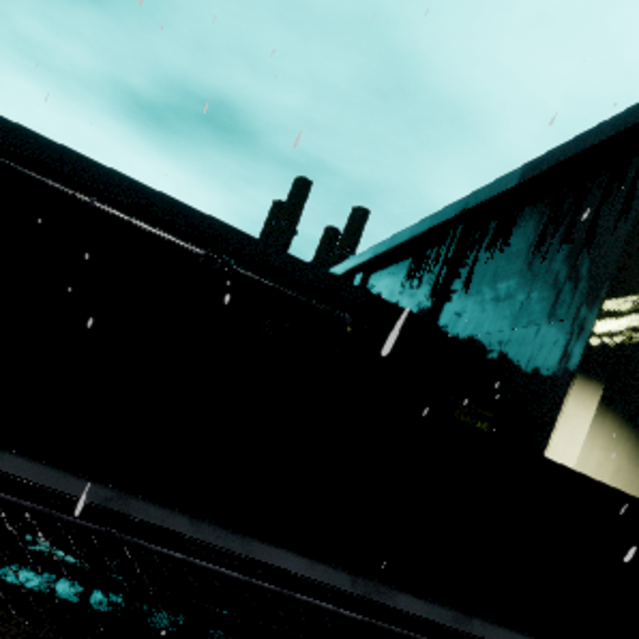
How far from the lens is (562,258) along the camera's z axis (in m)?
23.2

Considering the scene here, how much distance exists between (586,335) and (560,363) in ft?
3.20

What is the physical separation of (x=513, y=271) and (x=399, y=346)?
4.76 m

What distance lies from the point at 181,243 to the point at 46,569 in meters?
16.8

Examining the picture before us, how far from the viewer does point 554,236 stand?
2413 centimetres

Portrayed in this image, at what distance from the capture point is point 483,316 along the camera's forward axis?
26030mm

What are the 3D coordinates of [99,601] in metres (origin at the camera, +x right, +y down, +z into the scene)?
(-3.05, 3.89, 8.69)

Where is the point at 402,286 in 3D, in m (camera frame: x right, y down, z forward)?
(3.79, -1.25, 34.49)

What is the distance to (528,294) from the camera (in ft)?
78.7

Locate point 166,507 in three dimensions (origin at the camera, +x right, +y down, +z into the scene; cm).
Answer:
(-183, 224, 776)

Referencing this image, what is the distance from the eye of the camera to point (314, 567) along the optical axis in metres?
8.23

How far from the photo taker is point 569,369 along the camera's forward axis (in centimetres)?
1934

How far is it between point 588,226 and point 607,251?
2.55 metres

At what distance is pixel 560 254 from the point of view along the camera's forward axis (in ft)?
76.9

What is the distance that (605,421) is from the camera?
19.8 m

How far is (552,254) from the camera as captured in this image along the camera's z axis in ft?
78.4
